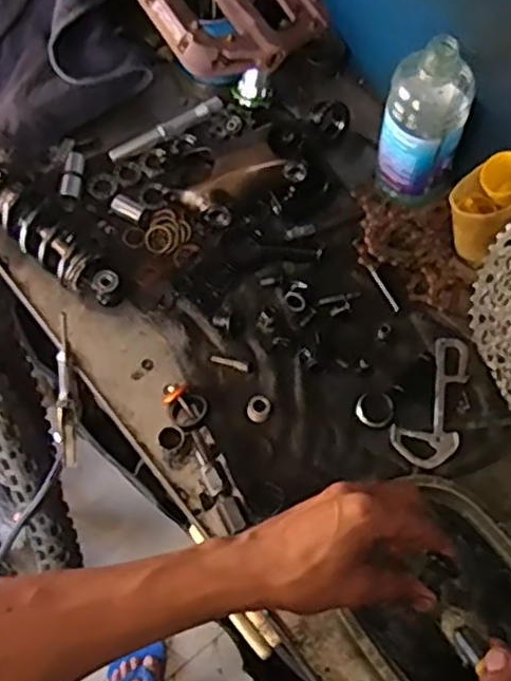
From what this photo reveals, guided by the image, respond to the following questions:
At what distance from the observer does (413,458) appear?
0.61m

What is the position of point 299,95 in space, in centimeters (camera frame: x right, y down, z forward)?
(4.8, -26.2, 78.8)

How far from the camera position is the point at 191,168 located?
73.2 centimetres

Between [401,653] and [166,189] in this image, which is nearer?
[401,653]

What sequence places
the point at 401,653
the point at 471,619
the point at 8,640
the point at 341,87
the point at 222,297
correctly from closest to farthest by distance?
the point at 8,640 → the point at 471,619 → the point at 401,653 → the point at 222,297 → the point at 341,87

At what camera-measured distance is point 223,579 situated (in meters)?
0.42

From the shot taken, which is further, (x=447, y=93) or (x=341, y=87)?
(x=341, y=87)

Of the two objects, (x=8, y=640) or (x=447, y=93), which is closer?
(x=8, y=640)

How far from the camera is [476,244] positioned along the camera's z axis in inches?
25.54

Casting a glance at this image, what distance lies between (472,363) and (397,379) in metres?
0.07

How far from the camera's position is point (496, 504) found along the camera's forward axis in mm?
636

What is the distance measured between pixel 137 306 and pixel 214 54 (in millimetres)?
283

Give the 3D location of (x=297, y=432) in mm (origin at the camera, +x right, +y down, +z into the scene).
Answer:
(37, 81, 623)

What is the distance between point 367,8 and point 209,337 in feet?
1.15

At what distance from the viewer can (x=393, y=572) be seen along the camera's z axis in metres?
0.46

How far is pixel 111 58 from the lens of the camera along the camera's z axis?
78.1cm

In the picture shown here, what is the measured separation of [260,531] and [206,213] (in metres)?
0.36

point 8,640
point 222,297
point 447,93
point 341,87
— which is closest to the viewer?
point 8,640

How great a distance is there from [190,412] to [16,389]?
384mm

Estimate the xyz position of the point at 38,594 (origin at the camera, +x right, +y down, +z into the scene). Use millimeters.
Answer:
(-125, 147, 412)

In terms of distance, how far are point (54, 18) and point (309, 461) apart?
19.56 inches

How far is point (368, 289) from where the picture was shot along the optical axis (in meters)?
0.68

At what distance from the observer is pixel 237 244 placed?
0.71 meters
